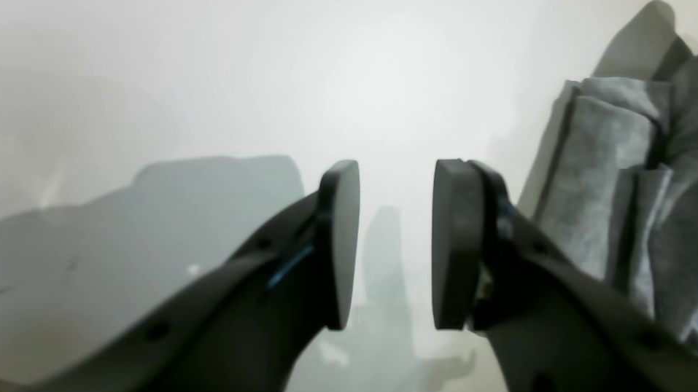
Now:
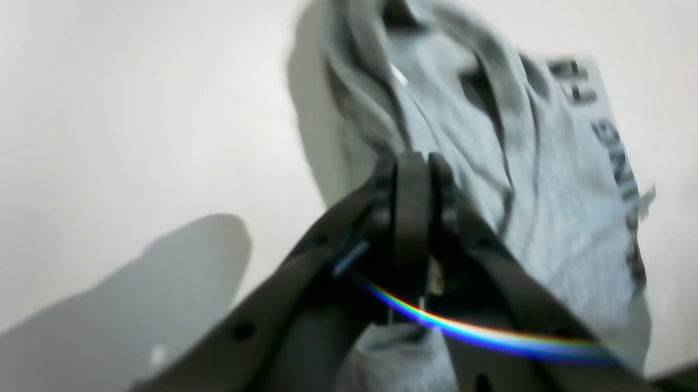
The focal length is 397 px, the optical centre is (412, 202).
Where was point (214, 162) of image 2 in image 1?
[463, 79]
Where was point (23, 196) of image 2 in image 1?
[319, 38]
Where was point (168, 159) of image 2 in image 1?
[433, 59]
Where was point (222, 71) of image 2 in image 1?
[503, 2]
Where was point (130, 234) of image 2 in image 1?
[377, 111]
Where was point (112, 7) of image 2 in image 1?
out of view
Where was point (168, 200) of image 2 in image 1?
[417, 95]
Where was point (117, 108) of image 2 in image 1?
out of view
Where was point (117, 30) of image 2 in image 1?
out of view
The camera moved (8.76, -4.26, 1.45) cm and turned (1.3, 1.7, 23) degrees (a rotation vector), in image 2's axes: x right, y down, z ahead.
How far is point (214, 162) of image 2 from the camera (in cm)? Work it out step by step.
Same point in image 1: (463, 79)
Lens distortion: small
With the camera's turn undone = (463, 79) rotated by (-1.3, -1.7, -23) degrees = (401, 81)
Shift in x = 401 - 214 = 187 px
Pixels from centre = 401 - 412 = -11 px
Depth = (focal length · move right - pixels from centre · move ahead) / shift = (397 · 8.76 - (-11) · 1.45) / 187 = (3477.72 - (-15.95)) / 187 = 3493.67 / 187 = 18.7 cm
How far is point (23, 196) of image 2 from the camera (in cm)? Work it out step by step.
Same point in image 1: (319, 38)
Lens distortion: too large to triangulate
Estimated depth ≈ 15.7 cm
